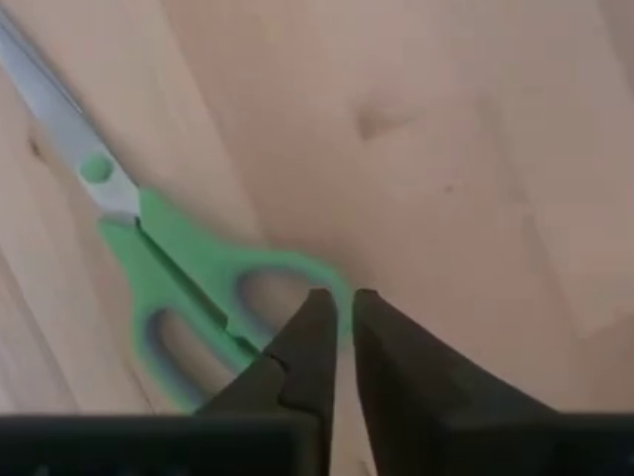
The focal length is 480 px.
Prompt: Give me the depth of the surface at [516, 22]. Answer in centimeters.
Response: 16.7 centimeters

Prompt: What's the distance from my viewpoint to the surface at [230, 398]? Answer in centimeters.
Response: 5.9 centimeters

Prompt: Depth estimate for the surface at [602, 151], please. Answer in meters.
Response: 0.173 meters

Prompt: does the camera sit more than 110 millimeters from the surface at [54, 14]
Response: yep

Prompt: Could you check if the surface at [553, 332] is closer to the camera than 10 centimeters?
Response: nope

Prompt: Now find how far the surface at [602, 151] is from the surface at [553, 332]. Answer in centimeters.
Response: 6.8 centimeters

